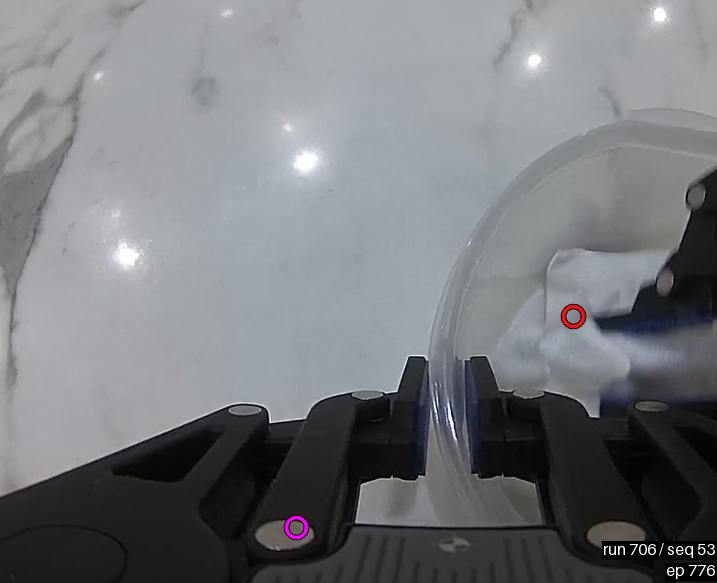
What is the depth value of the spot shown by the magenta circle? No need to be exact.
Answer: 66 millimeters.
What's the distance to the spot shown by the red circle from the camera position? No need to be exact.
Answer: 158 millimeters.
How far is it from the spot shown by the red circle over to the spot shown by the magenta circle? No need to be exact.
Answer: 118 millimeters.
